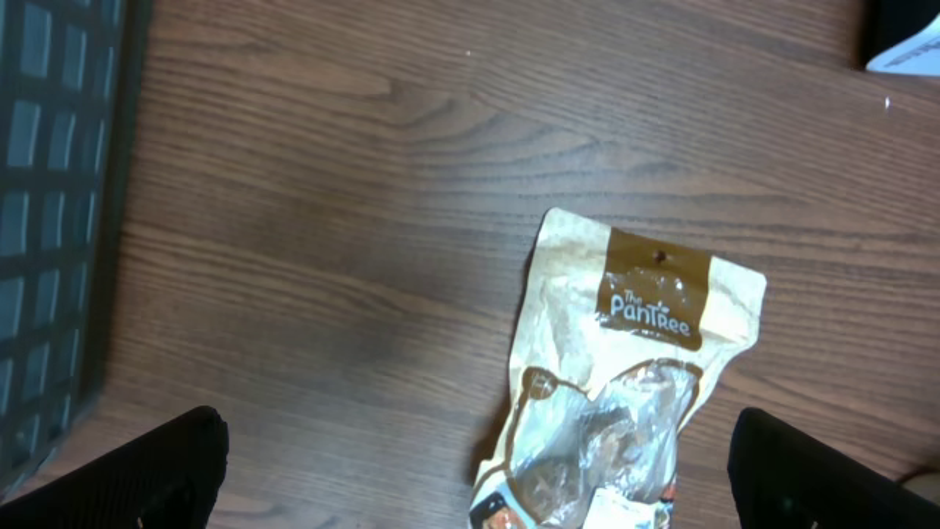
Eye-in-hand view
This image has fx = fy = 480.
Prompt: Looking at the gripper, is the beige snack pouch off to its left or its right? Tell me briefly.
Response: The answer is right.

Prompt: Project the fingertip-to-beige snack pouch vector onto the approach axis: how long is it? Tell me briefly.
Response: I'd say 177mm.

